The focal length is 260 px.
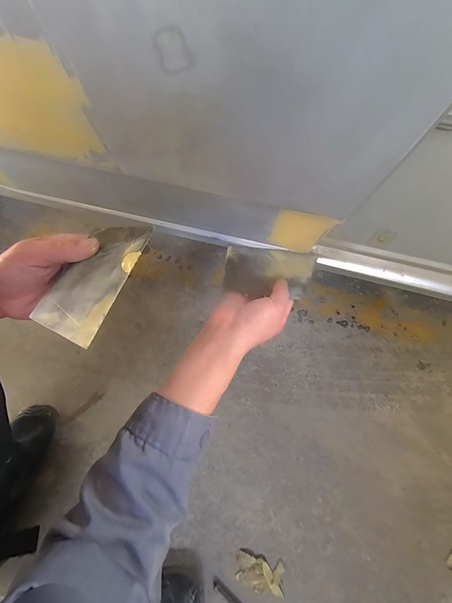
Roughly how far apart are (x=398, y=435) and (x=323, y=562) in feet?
0.896

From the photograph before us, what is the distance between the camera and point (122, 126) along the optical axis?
9.29 inches

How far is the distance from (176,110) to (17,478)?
0.654m

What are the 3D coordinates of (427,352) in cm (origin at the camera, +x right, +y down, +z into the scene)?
(47.6, 12.1, 60.8)

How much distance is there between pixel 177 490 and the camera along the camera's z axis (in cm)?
25.7

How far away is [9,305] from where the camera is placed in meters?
0.254

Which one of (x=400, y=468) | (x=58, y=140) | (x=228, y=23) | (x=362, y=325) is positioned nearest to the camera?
(x=228, y=23)

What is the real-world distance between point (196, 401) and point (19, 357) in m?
0.580

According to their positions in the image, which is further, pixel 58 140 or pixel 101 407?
pixel 101 407

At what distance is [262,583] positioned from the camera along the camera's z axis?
44.3 cm

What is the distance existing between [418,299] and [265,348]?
427mm

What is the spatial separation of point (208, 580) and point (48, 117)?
2.330 ft

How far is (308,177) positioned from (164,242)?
0.599 metres

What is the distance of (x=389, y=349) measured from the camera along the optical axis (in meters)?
0.608

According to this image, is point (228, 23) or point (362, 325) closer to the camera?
point (228, 23)

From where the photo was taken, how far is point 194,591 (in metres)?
0.418

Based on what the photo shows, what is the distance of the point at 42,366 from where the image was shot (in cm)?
60.6

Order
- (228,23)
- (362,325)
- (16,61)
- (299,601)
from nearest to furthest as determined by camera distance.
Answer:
(228,23) < (16,61) < (299,601) < (362,325)

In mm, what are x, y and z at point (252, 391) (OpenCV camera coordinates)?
(59, 200, 571)

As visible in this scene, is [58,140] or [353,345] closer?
[58,140]

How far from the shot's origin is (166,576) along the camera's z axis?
43.4 centimetres

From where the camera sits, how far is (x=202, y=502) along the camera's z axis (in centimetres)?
48.8

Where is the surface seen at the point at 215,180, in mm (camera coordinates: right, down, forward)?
(-11, -127, 269)
